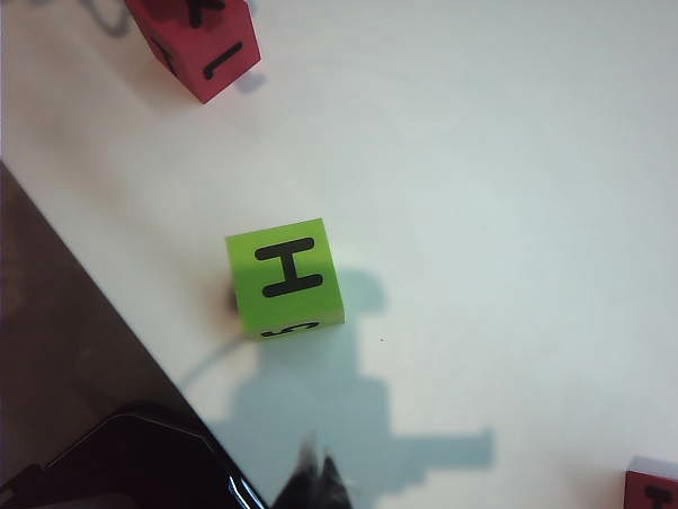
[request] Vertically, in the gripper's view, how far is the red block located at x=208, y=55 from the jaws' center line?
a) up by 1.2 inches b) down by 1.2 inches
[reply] a) up by 1.2 inches
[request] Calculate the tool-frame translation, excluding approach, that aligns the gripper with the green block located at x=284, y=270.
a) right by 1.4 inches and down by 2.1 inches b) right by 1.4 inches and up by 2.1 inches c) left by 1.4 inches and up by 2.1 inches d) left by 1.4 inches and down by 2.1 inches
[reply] d) left by 1.4 inches and down by 2.1 inches
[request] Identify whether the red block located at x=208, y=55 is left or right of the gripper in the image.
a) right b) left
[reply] b) left
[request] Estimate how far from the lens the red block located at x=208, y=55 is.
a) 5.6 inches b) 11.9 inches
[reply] b) 11.9 inches
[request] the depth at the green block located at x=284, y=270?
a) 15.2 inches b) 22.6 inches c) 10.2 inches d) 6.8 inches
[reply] c) 10.2 inches
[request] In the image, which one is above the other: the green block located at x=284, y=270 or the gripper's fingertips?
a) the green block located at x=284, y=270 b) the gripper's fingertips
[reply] a) the green block located at x=284, y=270
